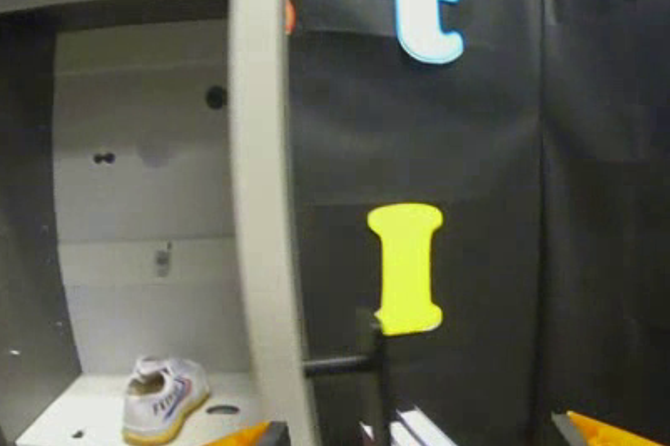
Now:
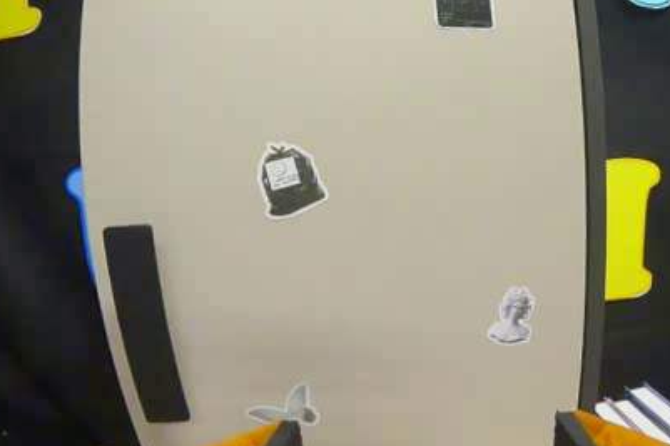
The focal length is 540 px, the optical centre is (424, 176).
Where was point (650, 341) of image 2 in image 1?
[433, 372]
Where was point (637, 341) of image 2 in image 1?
[422, 372]
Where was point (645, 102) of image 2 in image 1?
[428, 150]
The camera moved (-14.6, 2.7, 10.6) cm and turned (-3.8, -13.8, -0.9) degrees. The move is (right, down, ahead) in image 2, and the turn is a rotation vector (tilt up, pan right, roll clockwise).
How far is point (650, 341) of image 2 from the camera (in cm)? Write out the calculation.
Same point in image 1: (433, 372)
Lens distortion: too large to triangulate
Depth by eye ≈ 89.8 cm
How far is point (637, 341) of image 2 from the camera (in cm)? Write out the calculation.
Same point in image 1: (422, 372)
Lens distortion: too large to triangulate
Depth by eye ≈ 89.5 cm
